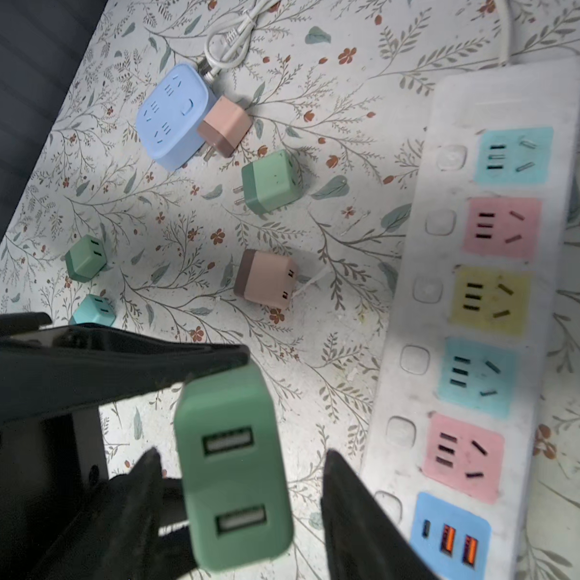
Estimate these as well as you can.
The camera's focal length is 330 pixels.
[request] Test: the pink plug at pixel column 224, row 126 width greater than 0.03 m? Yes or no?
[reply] yes
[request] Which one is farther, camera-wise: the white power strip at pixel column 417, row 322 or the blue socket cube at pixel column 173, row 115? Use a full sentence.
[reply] When the white power strip at pixel column 417, row 322 and the blue socket cube at pixel column 173, row 115 are compared by camera distance, the farther is the blue socket cube.
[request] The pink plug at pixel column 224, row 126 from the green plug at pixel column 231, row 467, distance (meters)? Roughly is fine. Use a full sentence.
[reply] A string stretched from the pink plug at pixel column 224, row 126 to the green plug at pixel column 231, row 467 would measure 0.32 m.
